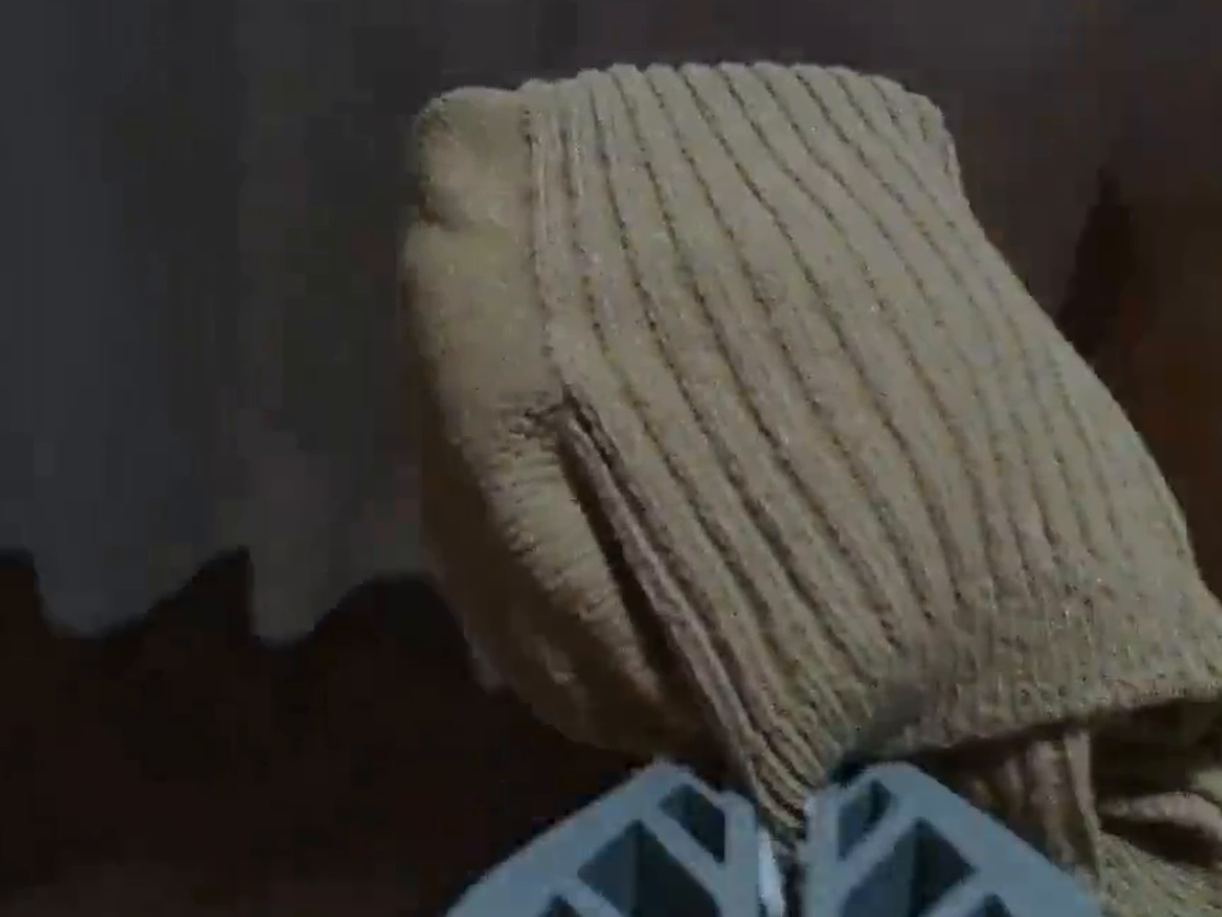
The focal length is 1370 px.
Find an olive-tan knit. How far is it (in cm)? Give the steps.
Position in the image: (781, 498)
Endpoints: (548, 717), (1096, 379)
Size in the image = sqrt((1096 - 548)^2 + (717 - 379)^2) = 644 px
True size ≈ 6.6 cm
Depth = focal length * true size / size in the image = 1370 * 6.6 / 644 = 14.0 cm
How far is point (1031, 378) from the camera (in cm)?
14.5
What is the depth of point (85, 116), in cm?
82.5
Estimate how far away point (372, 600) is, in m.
1.101
